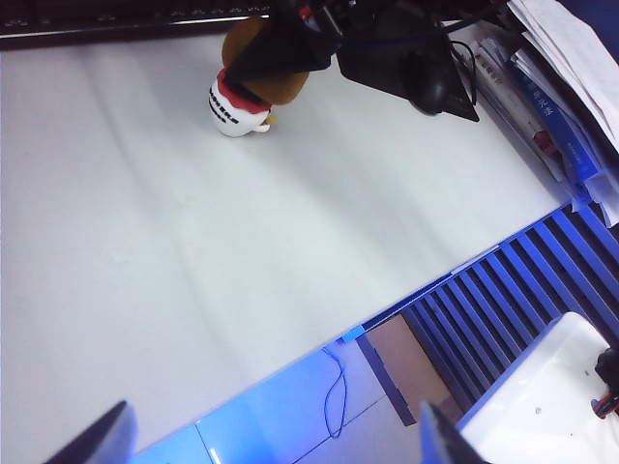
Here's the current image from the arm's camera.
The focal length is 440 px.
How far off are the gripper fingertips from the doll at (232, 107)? roughly 0.315 m
